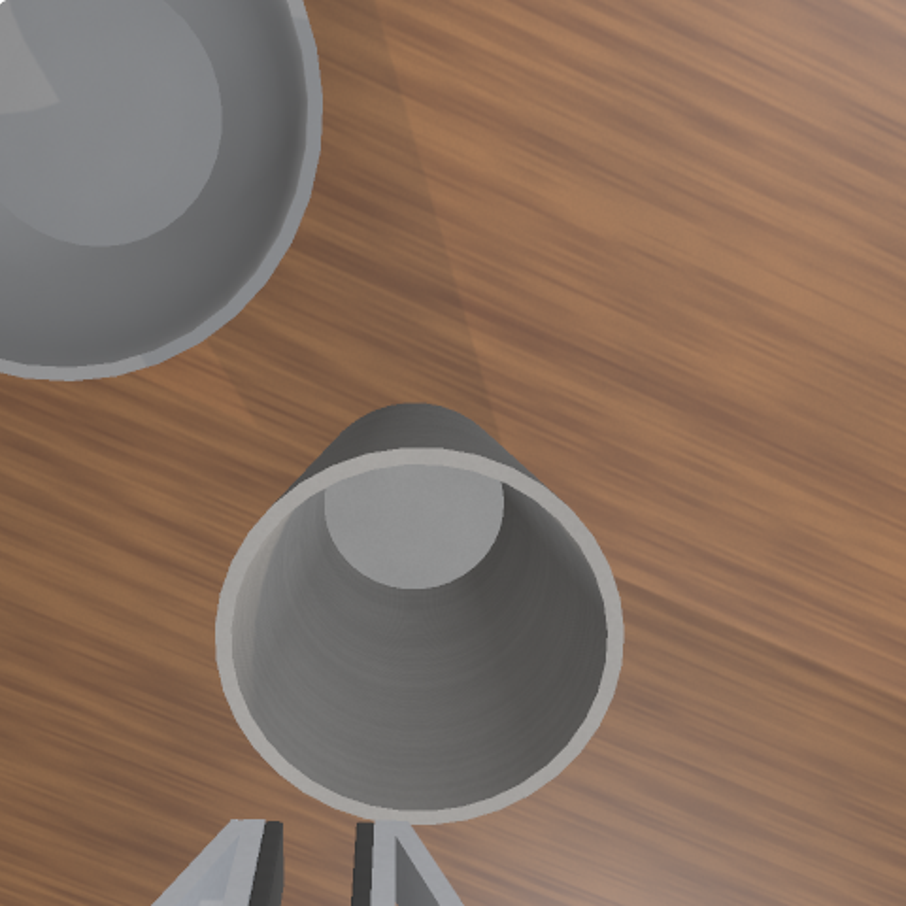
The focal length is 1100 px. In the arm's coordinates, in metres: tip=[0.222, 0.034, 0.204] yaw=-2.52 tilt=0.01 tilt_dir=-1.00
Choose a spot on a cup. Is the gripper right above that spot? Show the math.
Cup: pixel (418, 625)
Going straight down, the gripper lands at: (360, 512)
Offset right in the image ≈ 0.015 m
Offset up in the image ≈ -0.023 m
Image right, in the arm's axes = (cos(yaw), sin(yaw)) = (cos(-2.52), sin(-2.52)) = (-0.813, -0.582)
Image up, in the arm's axes = (-sin(yaw), cos(yaw)) = (0.582, -0.813)
Move = offset right × image right + offset up × image up = 0.015 × (-0.813, -0.582) + (-0.023) × (0.582, -0.813) = (-0.026, 0.010) m
New position = tip + move = (0.222, 0.034) + (-0.026, 0.010) = (0.196, 0.044) m
Length of the move = √((-0.026)² + 0.010²) = 0.028 m
Lined up (within 0.02 m)? 0.028 ≥ 0.02, so no
